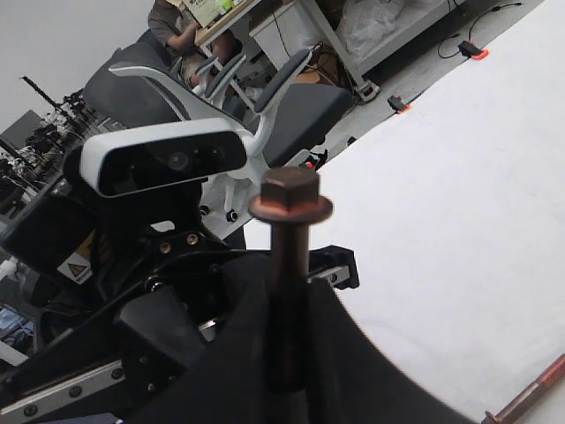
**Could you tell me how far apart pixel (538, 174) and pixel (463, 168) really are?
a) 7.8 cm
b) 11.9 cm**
a

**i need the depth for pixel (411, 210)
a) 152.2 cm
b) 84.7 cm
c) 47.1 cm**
c

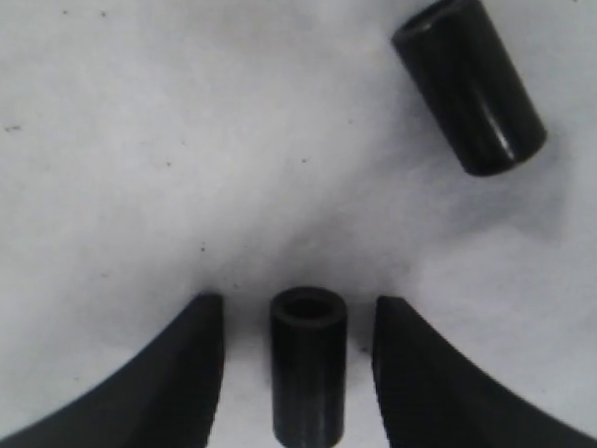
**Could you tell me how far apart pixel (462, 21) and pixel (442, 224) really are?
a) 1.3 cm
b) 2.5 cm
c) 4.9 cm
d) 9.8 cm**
c

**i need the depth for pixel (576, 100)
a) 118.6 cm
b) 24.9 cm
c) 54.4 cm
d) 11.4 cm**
d

